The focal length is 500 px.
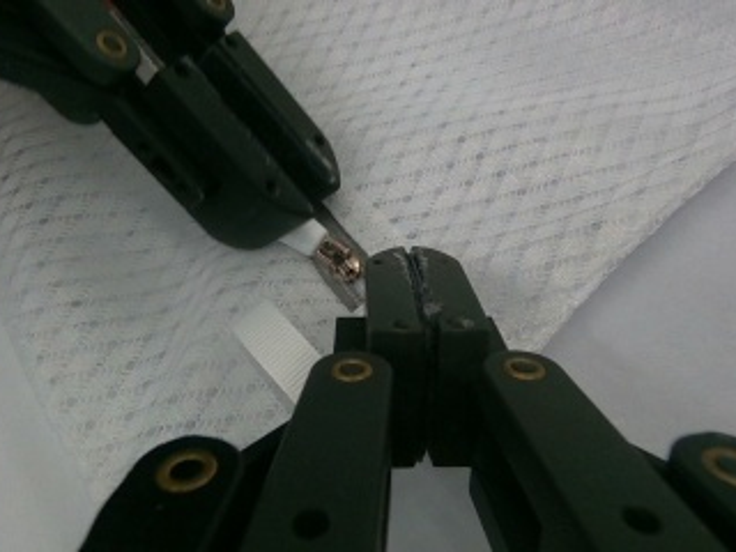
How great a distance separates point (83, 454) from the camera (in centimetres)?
11.2

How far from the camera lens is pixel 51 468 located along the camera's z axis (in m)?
0.120

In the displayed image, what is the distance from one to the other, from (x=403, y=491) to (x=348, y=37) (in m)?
0.133

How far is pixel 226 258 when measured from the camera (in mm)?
130

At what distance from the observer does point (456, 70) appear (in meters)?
0.145

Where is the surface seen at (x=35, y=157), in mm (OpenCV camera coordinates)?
(-93, -33, 141)

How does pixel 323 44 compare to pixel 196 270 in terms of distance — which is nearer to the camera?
pixel 196 270

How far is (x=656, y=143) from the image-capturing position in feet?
0.399

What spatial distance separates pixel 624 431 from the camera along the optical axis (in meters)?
0.097

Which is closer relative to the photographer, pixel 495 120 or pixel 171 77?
pixel 171 77

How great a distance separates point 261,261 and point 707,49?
0.426 feet

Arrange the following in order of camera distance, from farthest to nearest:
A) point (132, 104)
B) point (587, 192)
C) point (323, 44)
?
point (323, 44), point (587, 192), point (132, 104)

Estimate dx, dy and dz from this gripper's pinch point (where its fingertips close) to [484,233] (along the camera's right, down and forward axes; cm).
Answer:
(1.7, -1.7, 0.9)

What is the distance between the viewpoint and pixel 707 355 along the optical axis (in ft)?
0.327

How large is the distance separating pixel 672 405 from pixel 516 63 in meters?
0.099

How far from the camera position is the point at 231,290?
0.126 meters

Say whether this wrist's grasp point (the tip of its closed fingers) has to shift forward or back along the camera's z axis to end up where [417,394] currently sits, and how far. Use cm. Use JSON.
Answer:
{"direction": "back", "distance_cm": 3.8}

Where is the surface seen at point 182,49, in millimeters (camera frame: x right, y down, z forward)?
(-43, -53, 116)

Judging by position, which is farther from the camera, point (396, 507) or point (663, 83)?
point (663, 83)

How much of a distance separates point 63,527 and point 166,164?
85mm

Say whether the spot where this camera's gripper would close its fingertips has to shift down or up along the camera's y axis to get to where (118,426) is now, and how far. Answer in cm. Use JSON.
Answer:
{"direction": "down", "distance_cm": 2.4}

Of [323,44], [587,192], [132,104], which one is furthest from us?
[323,44]

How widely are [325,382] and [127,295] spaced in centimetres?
8.7

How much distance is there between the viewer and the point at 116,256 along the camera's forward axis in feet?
0.443

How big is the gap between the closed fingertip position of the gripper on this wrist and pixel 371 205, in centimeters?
3.3

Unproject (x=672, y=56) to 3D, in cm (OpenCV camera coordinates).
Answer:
(8.2, -5.9, 13.1)

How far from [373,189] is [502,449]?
8.6 cm
